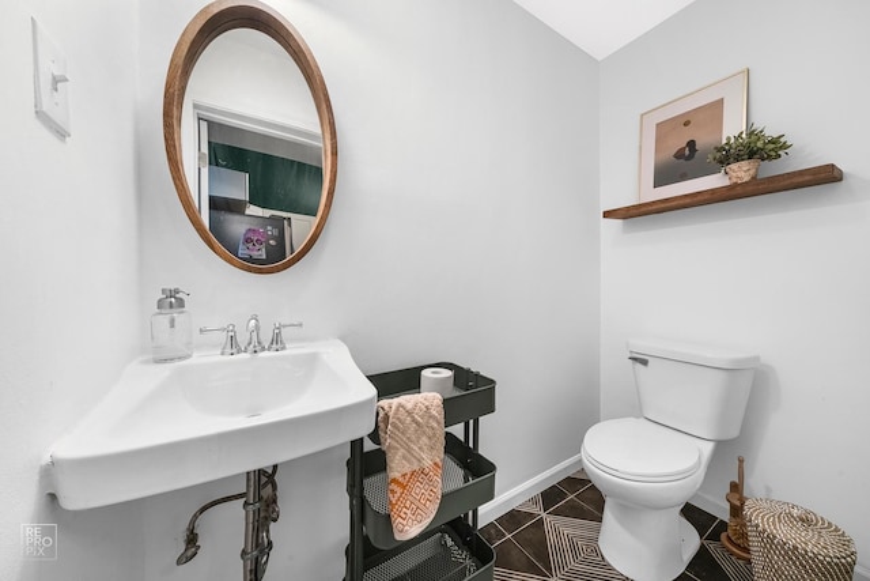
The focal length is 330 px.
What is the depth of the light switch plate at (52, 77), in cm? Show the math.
Edges: (32, 16), (66, 139)
Actual span ≈ 19.4 cm
Apparent span = √((66 − 32)² + (139 − 16)²) = 128 px
Depth = focal length × actual span / apparent span = 330 × 19.4 / 128 = 50.0 cm
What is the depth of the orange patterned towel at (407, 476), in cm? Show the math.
Edges: (409, 393), (420, 533)
Actual span ≈ 37.0 cm
Apparent span = √((420 − 409)² + (533 − 393)²) = 140 px
Depth = focal length × actual span / apparent span = 330 × 37.0 / 140 = 87.2 cm
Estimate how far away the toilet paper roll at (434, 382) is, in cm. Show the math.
Edges: (419, 382), (454, 382)
Actual span ≈ 11.0 cm
Apparent span = 454 − 419 = 35 px
Depth = focal length × actual span / apparent span = 330 × 11.0 / 35 = 103.7 cm
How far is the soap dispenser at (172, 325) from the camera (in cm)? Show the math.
Edges: (168, 287), (172, 361)
Actual span ≈ 19.2 cm
Apparent span = √((172 − 168)² + (361 − 287)²) = 74 px
Depth = focal length × actual span / apparent span = 330 × 19.2 / 74 = 85.6 cm
